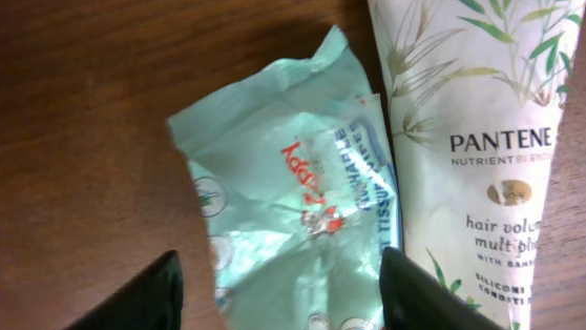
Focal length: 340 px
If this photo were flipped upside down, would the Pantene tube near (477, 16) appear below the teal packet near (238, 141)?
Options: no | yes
yes
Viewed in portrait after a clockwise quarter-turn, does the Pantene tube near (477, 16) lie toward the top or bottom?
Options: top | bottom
bottom
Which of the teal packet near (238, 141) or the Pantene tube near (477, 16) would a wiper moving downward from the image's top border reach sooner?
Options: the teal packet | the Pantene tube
the Pantene tube
